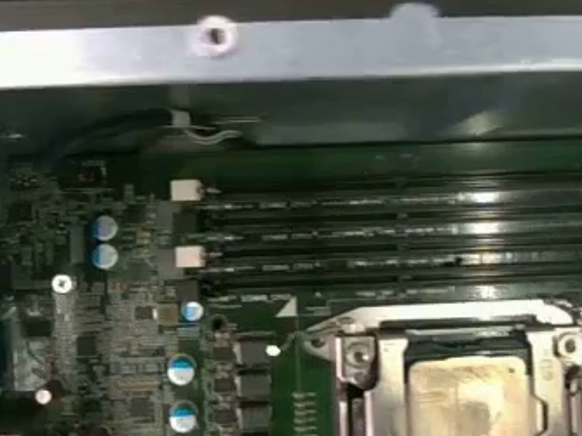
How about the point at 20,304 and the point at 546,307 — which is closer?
the point at 20,304

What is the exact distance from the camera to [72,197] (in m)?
0.220

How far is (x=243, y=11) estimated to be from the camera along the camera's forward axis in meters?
0.078

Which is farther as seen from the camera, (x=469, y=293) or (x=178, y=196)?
(x=469, y=293)

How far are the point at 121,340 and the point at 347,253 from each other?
7.9cm

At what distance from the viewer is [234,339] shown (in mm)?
225

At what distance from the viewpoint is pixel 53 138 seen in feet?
0.567

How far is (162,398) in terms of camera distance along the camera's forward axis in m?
0.223

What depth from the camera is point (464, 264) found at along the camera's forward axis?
23.4cm

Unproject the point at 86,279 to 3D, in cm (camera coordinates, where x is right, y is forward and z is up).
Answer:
(-6.7, 22.0, -2.0)

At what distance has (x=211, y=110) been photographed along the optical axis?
17.9 cm

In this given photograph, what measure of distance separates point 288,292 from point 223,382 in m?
0.036

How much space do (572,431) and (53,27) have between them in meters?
0.217

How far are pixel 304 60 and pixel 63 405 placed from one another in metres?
0.177

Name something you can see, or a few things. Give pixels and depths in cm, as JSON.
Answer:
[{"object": "cpu cover", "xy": [459, 332], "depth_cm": 23.2}, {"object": "small capacitors", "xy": [183, 372], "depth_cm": 21.5}]

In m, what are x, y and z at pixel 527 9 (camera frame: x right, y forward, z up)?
(0.027, 0.082, 0.024)

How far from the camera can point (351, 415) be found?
0.744 feet
